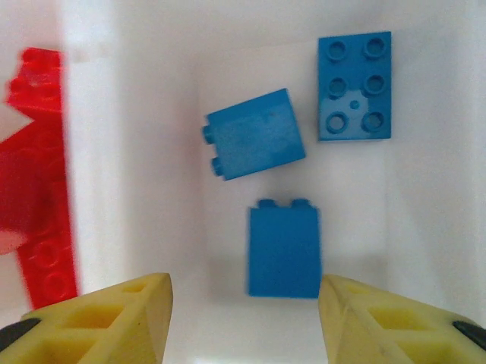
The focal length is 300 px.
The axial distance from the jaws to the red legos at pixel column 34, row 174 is 4.6 cm.
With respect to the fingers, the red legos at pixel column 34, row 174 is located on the left.
